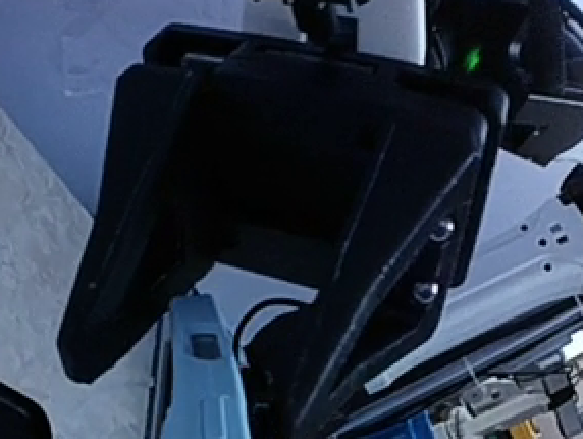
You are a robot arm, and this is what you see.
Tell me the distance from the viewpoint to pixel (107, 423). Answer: 452 mm
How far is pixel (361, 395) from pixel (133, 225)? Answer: 719 mm
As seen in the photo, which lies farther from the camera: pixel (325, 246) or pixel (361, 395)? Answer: Pixel (361, 395)
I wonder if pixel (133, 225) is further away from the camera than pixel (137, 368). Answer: No
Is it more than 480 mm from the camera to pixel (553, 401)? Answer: Yes
